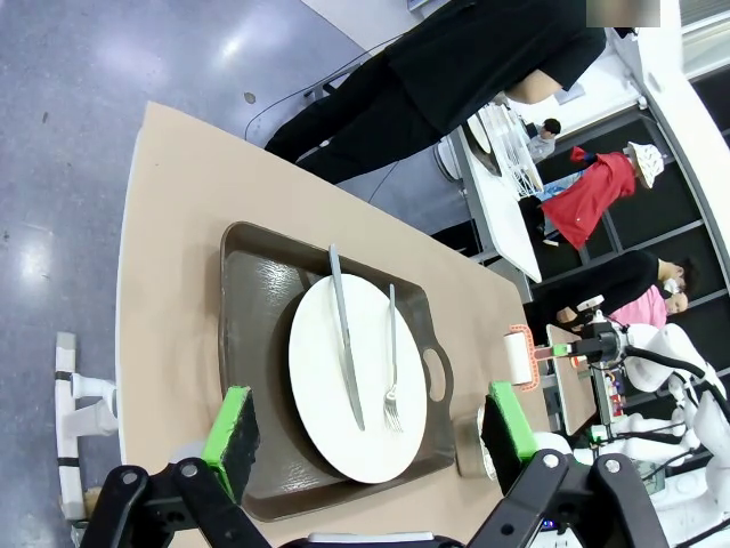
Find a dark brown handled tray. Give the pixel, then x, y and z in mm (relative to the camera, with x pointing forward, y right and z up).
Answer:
[245,287], at (410, -120, -7)

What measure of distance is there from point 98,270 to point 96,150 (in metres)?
0.44

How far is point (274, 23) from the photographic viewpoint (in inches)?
92.19

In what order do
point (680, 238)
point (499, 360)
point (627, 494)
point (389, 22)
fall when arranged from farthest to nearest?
point (680, 238) → point (389, 22) → point (499, 360) → point (627, 494)

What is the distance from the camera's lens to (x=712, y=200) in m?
3.52

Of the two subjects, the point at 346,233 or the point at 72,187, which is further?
the point at 72,187

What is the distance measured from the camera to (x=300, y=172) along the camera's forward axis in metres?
0.55

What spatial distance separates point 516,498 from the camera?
3.25 inches

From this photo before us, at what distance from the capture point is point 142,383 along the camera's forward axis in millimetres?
293

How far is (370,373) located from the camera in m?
0.50

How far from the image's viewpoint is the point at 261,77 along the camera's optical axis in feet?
6.72

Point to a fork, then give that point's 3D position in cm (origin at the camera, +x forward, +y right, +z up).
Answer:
(392, 396), at (52.2, 3.8, -15.1)

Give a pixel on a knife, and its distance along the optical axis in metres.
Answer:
[345, 344], 0.471 metres

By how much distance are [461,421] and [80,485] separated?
0.98 m

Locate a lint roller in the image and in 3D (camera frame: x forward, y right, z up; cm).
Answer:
[519,357], at (77.2, 30.8, -15.4)

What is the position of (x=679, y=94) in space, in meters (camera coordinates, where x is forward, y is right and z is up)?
(4.007, 4.261, 2.513)

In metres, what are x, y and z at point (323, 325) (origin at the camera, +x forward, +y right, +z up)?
(0.456, -0.045, -0.051)

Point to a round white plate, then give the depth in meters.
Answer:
[321, 389], 0.425 meters

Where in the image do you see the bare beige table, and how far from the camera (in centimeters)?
(172, 252), 35.5 centimeters

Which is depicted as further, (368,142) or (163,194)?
(368,142)

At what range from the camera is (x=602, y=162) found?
1.88 meters

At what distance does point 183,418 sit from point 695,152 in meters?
5.73

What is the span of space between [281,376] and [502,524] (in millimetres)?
353
